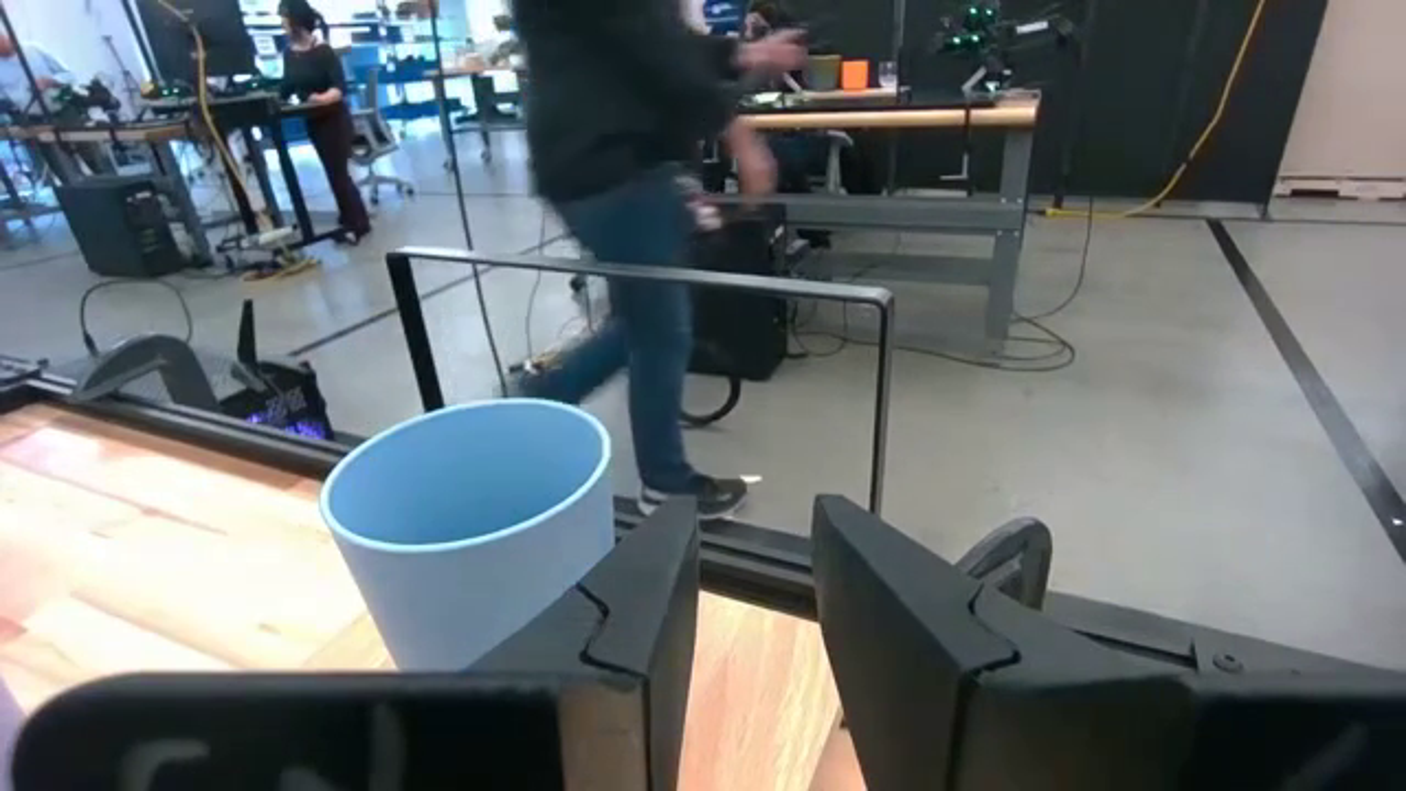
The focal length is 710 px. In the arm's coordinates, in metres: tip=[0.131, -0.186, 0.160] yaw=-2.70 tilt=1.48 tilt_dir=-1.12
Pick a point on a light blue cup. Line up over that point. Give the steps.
Light blue cup: pixel (466, 502)
Going straight down, the gripper lands: below the image
Offset right in the image ≈ -0.093 m
Offset up in the image ≈ 0.110 m
Image right, in the arm's axes = (cos(yaw), sin(yaw)) = (cos(-2.70), sin(-2.70)) = (-0.904, -0.427)
Image up, in the arm's axes = (-sin(yaw), cos(yaw)) = (0.427, -0.904)
Move = offset right · image right + offset up · image up = -0.093 · (-0.904, -0.427) + 0.110 · (0.427, -0.904) = (0.131, -0.060) m
Goal = tip + move = (0.131, -0.186) + (0.131, -0.060) = (0.262, -0.246) m
Length of the move = √(0.131² + (-0.060)²) = 0.144 m
Lined up before the move (within 0.02 m)? 0.144 ≥ 0.02, so no
